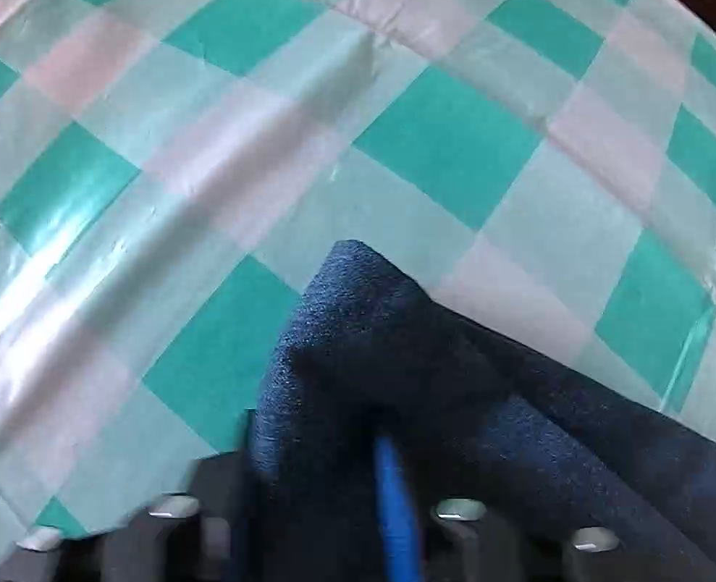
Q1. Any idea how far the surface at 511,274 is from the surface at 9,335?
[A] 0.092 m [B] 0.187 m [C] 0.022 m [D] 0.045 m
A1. B

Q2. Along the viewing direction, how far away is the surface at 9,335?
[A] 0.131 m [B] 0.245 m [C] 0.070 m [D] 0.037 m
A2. A

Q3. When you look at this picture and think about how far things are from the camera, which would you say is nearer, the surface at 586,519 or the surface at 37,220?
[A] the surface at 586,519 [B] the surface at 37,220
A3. A

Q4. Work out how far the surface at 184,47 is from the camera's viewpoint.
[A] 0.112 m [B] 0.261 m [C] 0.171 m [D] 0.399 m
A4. C

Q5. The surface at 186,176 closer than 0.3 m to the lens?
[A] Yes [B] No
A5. A

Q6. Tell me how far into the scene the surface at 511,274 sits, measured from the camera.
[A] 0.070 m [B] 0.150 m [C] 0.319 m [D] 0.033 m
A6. B

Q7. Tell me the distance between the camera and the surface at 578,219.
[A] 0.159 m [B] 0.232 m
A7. A

